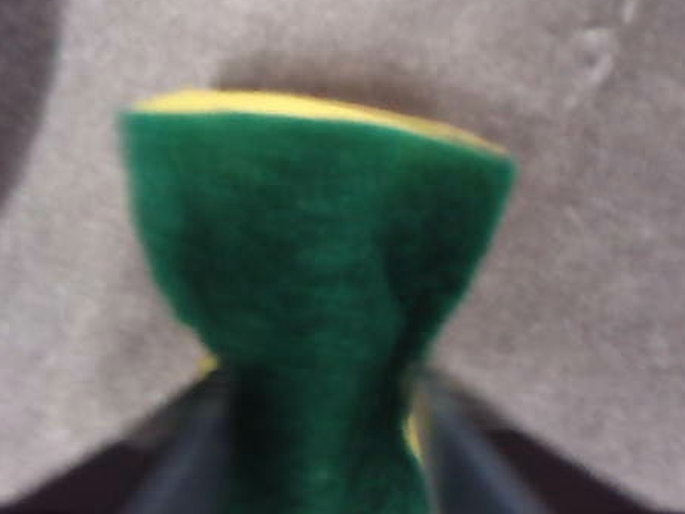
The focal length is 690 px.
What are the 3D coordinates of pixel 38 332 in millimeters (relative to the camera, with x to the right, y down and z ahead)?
(-66, 16, 149)

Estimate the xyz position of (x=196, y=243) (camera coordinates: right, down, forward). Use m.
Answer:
(-0.028, -0.003, 0.132)

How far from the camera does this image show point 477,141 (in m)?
0.143

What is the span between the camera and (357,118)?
130 millimetres

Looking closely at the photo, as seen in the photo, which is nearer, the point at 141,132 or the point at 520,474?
the point at 520,474

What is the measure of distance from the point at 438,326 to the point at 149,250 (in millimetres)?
61

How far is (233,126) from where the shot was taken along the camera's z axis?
0.129 m

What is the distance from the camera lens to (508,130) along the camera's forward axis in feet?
0.471

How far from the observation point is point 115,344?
149 mm

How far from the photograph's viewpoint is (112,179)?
5.72 inches

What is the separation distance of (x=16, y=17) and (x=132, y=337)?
0.234ft

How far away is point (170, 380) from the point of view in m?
0.149

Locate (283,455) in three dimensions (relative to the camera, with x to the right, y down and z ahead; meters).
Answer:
(-0.011, 0.036, 0.126)

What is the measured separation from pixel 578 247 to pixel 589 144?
0.070 feet

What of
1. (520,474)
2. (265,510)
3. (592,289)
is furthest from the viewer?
(592,289)

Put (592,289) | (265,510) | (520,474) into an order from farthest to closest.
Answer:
1. (592,289)
2. (265,510)
3. (520,474)

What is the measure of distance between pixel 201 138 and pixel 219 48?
0.079 feet

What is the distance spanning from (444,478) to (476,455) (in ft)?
0.057

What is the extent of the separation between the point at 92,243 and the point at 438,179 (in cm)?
7.4

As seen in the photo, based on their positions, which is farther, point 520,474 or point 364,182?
point 364,182

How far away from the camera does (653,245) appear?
5.73 inches

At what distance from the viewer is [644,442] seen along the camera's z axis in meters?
0.149
